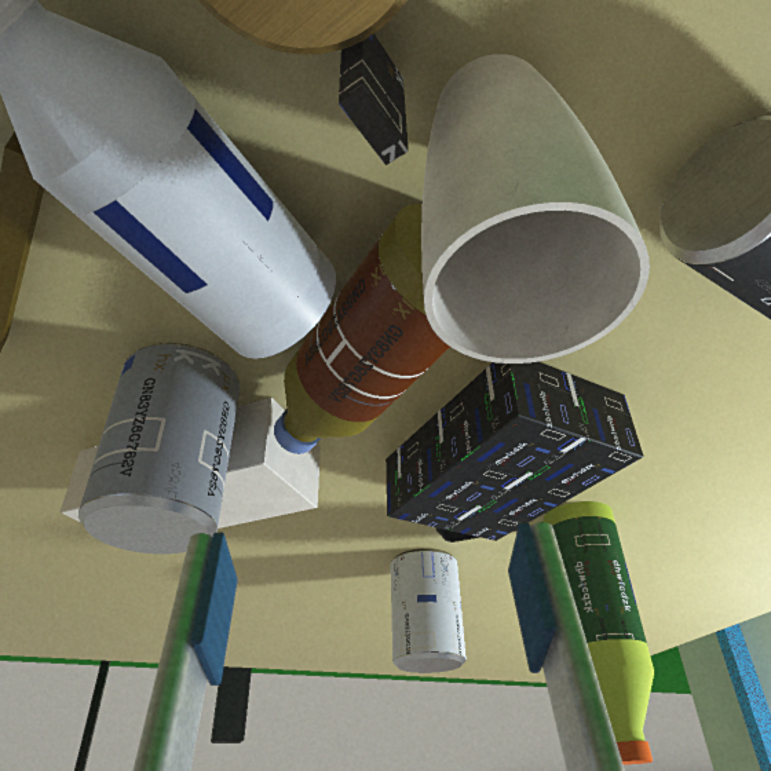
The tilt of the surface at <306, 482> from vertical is 0°.
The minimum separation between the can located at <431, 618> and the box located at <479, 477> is 15 cm.
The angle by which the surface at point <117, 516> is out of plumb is 90°.
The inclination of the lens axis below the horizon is 37°.
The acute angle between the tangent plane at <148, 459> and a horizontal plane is 90°.
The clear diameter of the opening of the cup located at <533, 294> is 6 cm.
